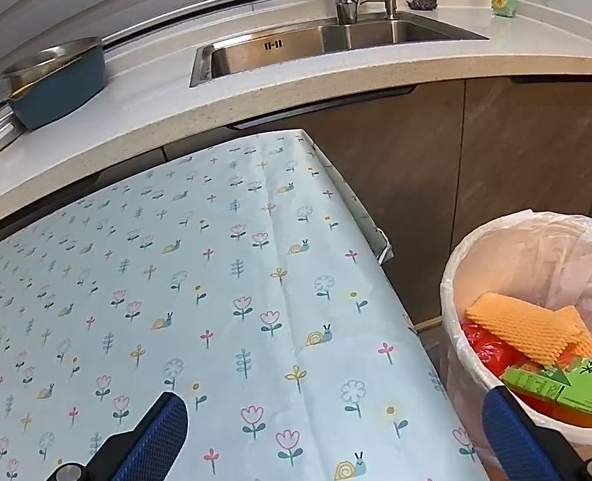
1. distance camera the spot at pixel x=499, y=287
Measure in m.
0.397 meters
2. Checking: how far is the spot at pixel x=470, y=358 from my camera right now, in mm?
242 millimeters
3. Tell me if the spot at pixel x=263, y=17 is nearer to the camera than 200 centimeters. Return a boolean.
true
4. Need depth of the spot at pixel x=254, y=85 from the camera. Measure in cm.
52.9 centimeters
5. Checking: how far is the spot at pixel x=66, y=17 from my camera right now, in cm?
81.5 centimeters
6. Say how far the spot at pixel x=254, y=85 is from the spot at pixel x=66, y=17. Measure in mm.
792 millimeters
